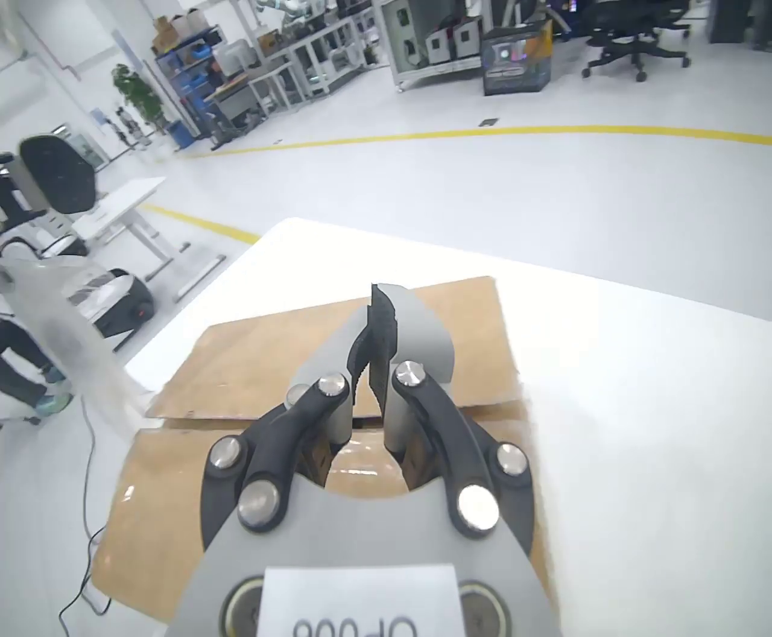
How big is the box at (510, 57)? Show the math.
Real span ≈ 51.5 cm
Endpoints: (481, 60), (551, 54)
Span in the image = √((551 - 481)² + (60 - 54)²) = 70 px
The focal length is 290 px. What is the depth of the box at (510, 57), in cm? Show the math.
Distance = focal length · real span / span in the image = 290 · 51.5 / 70 = 213.4 cm
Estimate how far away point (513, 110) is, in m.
2.016
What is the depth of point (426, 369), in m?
0.093
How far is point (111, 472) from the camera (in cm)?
127.6
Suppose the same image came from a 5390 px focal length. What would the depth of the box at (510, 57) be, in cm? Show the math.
Distance = focal length · real span / span in the image = 5390 · 51.5 / 70 = 3965.5 cm
